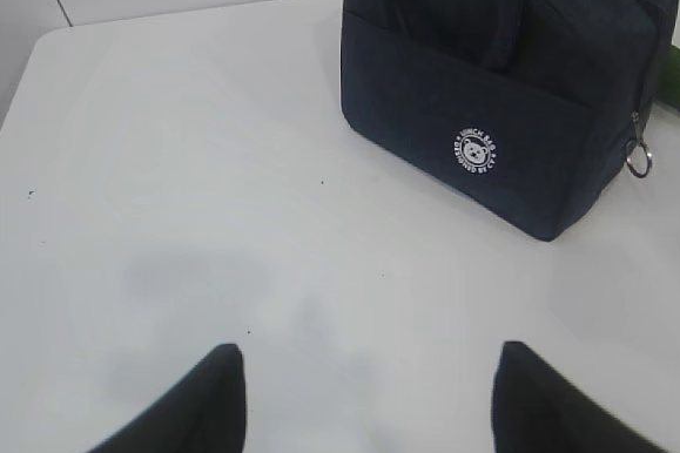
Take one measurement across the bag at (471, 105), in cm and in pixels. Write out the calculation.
True size ~ 23.5 cm
Edges: (341, 105), (651, 105)
Apparent size = 651 - 341 = 310 px
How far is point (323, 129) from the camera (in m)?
0.510
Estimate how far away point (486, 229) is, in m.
0.434
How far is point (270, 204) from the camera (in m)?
0.460
